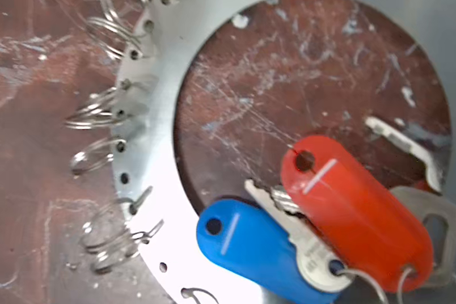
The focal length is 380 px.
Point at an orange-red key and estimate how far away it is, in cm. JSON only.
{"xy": [376, 236], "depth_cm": 10.9}
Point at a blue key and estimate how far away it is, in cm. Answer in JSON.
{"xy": [244, 243], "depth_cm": 12.6}
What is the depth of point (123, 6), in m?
0.153
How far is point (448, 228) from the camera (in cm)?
10.9
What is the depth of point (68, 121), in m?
0.160
